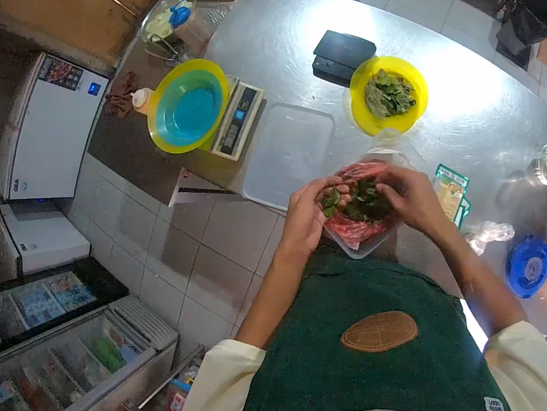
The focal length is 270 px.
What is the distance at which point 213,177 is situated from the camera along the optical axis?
777mm

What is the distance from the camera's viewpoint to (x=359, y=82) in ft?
1.77

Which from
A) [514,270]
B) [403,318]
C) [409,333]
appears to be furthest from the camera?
[514,270]

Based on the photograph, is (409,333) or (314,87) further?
(314,87)

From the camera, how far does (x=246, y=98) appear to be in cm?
58.6

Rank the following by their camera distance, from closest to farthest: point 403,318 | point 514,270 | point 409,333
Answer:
point 409,333, point 403,318, point 514,270

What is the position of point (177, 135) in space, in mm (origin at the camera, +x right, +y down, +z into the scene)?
(-219, -155, 566)

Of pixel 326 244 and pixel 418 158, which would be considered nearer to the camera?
pixel 418 158

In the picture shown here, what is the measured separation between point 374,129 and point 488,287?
39.6 centimetres

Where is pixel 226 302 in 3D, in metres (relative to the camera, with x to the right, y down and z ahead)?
(-0.322, 0.606, 1.641)

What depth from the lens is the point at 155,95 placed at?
59.2 centimetres

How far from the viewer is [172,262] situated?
1744 millimetres

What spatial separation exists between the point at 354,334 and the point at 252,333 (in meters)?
0.22

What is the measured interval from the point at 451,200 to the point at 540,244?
300 mm

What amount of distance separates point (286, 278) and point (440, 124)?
46.8 centimetres

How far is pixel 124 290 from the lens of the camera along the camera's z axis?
184.3 cm

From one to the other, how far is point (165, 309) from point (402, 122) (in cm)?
190.1

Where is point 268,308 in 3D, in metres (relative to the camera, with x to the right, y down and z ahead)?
(-0.013, 0.166, 0.421)

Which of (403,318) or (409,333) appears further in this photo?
(403,318)

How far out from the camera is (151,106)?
59.4cm

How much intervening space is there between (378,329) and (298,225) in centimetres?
21.5

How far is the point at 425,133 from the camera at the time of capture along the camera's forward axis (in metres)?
0.51

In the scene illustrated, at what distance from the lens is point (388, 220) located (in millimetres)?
511
